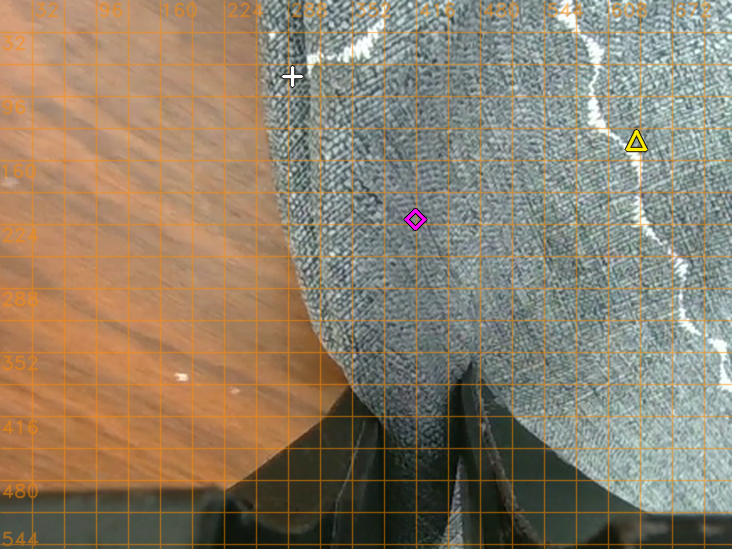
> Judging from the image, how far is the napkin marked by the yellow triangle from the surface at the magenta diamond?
45 mm
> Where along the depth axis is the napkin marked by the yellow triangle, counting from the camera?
122 mm
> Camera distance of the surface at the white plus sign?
117 mm
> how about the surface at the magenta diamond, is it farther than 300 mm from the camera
nope
